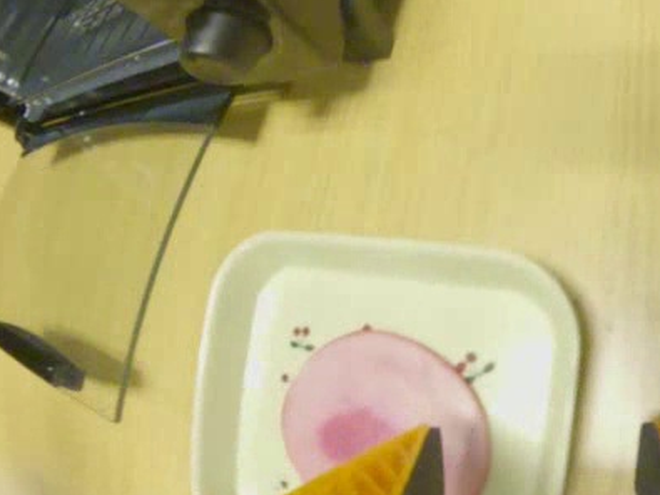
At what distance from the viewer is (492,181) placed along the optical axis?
182mm

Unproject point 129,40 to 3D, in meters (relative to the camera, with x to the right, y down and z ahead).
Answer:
(-0.139, -0.139, 0.302)

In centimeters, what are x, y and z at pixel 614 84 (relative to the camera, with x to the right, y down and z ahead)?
(9.7, -6.7, 16.2)

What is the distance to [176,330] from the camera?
10.25 inches

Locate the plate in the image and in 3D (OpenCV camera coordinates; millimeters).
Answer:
(241, 316), at (-39, 33, 226)

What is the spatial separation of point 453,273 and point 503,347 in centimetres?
3.2

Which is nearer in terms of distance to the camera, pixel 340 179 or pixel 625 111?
pixel 625 111

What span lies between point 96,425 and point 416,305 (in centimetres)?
24.7

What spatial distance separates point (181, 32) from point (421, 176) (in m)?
0.120

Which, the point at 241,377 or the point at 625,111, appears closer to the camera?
the point at 625,111

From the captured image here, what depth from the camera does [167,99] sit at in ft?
0.910

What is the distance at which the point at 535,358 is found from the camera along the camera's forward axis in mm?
152

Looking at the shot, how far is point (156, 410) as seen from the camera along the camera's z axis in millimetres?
263

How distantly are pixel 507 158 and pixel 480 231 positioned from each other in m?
0.032

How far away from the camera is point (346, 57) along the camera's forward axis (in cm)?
23.6

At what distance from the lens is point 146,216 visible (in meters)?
0.301

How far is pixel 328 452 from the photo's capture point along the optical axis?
7.23 inches

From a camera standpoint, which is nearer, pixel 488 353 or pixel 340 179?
pixel 488 353
